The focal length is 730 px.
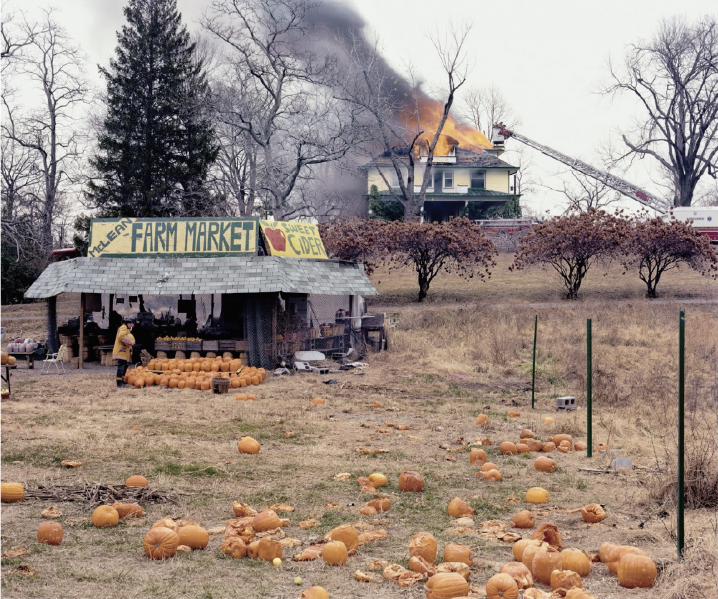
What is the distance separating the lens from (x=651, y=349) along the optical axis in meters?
21.7

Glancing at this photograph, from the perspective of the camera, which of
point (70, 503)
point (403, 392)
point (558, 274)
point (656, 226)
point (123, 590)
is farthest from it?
point (558, 274)

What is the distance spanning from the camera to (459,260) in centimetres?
3269

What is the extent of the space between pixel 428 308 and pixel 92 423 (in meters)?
19.5

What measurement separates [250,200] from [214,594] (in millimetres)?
35886

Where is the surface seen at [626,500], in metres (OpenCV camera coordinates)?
(2.99, 2.25, 8.11)

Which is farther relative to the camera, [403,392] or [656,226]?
[656,226]

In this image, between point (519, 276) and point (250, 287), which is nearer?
point (250, 287)

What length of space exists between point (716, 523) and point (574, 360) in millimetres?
13091

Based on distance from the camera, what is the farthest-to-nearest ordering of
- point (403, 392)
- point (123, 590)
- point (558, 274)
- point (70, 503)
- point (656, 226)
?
point (558, 274)
point (656, 226)
point (403, 392)
point (70, 503)
point (123, 590)

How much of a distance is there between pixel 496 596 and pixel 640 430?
834 cm

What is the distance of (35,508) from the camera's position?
7766 mm

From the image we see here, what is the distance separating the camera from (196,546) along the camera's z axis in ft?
21.3

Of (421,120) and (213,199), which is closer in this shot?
(213,199)

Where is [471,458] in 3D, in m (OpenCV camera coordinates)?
(1.55, 2.19, 9.99)

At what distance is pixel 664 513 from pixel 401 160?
4238cm

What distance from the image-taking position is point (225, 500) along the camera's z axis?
8172mm

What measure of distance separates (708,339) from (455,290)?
619 inches

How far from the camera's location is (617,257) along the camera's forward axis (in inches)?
1293

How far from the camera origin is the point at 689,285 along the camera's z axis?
3575 cm

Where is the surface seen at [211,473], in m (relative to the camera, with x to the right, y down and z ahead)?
(-1.89, 2.24, 9.30)

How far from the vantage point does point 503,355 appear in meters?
21.2

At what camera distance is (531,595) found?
516cm
